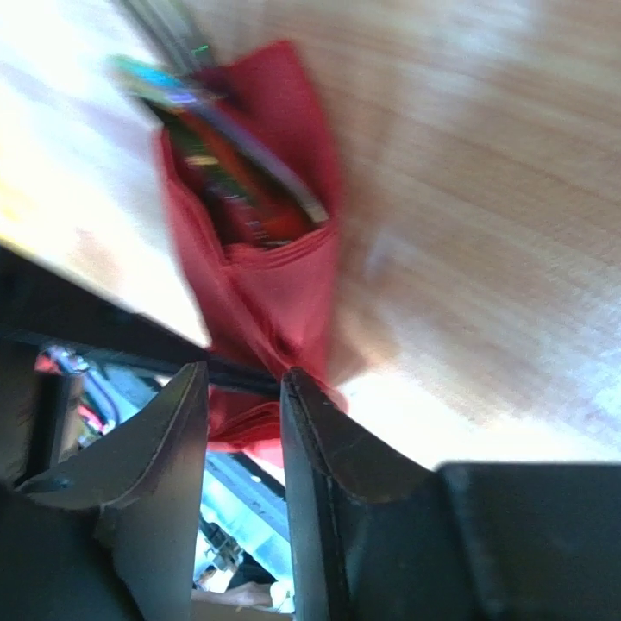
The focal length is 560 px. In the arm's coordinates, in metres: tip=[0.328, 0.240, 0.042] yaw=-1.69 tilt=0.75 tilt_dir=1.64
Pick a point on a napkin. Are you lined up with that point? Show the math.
Napkin: pixel (270, 278)
Spot straight below the gripper: (265, 348)
Gap right in the picture ≈ -0.001 m
Gap up in the picture ≈ 0.028 m
Picture right, in the arm's axes = (cos(yaw), sin(yaw)) = (cos(-1.69), sin(-1.69)) = (-0.119, -0.993)
Picture up, in the arm's axes = (-sin(yaw), cos(yaw)) = (0.993, -0.119)
Move = gap right * picture right + gap up * picture up = -0.001 * (-0.119, -0.993) + 0.028 * (0.993, -0.119) = (0.028, -0.002) m
New position = tip + move = (0.328, 0.240) + (0.028, -0.002) = (0.356, 0.238) m
Distance to move = sqrt(0.028^2 + (-0.002)^2) = 0.028 m
Lined up (within 0.02 m)? 0.028 >= 0.02, so no
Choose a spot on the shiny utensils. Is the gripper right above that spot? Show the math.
Shiny utensils: pixel (237, 182)
Spot straight below the gripper: (265, 348)
Gap right in the picture ≈ -0.016 m
Gap up in the picture ≈ 0.047 m
Picture right, in the arm's axes = (cos(yaw), sin(yaw)) = (cos(-1.69), sin(-1.69)) = (-0.119, -0.993)
Picture up, in the arm's axes = (-sin(yaw), cos(yaw)) = (0.993, -0.119)
Move = gap right * picture right + gap up * picture up = -0.016 * (-0.119, -0.993) + 0.047 * (0.993, -0.119) = (0.049, 0.010) m
New position = tip + move = (0.328, 0.240) + (0.049, 0.010) = (0.377, 0.250) m
Distance to move = sqrt(0.049^2 + 0.010^2) = 0.050 m
Lined up (within 0.02 m)? 0.050 >= 0.02, so no
